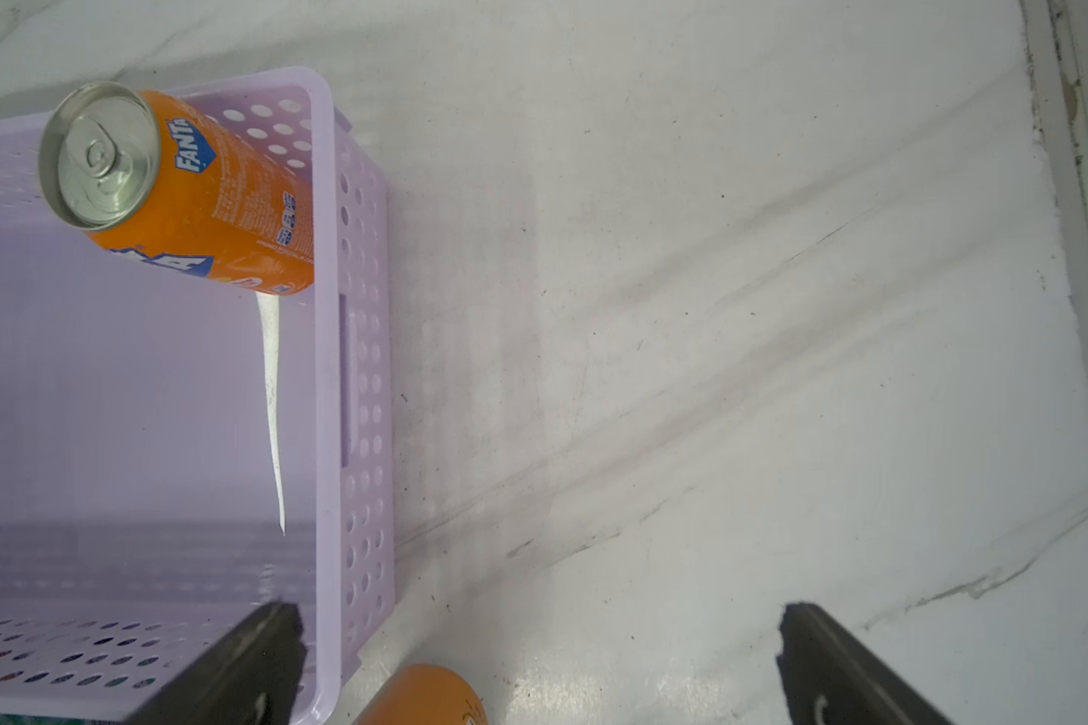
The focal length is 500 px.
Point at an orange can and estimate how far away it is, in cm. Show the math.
Pixel: (171, 193)
Edge pixels: (163, 266), (202, 114)
Apparent span = sqrt((202 - 163)^2 + (266 - 114)^2) = 157 px
Physical span ≈ 6.2 cm
Depth = focal length * physical span / apparent span = 500 * 6.2 / 157 = 19.7 cm
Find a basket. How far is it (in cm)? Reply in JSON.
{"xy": [67, 542], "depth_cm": 31.1}
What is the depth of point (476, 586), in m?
0.267
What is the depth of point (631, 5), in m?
0.281
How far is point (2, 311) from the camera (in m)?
0.336
